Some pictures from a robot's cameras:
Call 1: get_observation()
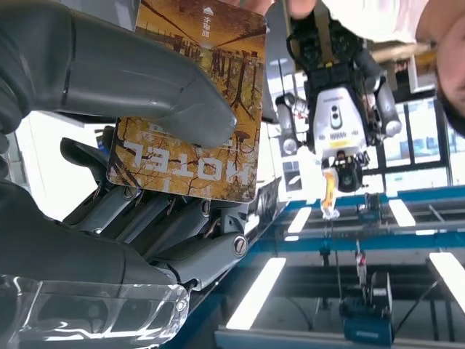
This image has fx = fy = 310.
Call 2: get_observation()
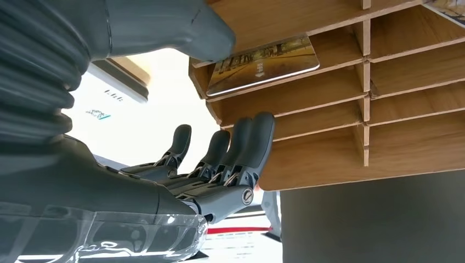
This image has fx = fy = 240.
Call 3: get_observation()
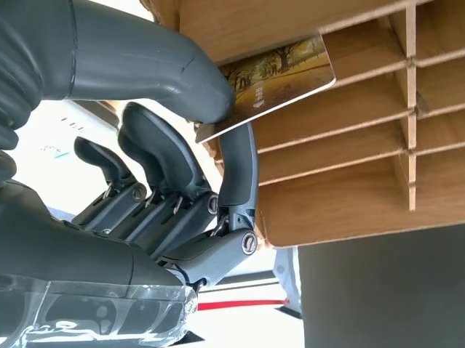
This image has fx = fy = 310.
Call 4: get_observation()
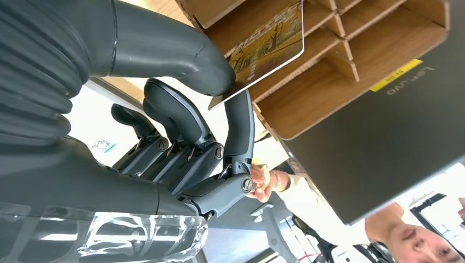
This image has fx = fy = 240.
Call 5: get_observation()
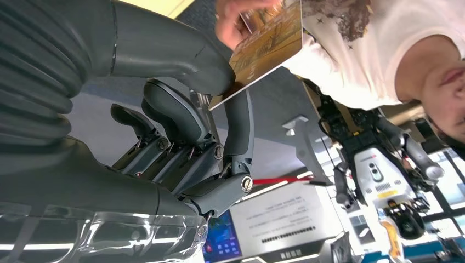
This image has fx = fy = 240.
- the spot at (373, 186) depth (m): 1.58
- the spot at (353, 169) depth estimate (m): 1.66
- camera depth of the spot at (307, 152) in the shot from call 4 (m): 0.31
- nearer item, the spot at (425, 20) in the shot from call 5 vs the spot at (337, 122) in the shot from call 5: spot at (425, 20) in the shot from call 5
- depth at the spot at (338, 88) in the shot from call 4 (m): 0.25
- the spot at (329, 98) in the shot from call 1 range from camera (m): 1.77
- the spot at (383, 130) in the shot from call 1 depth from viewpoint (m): 1.80
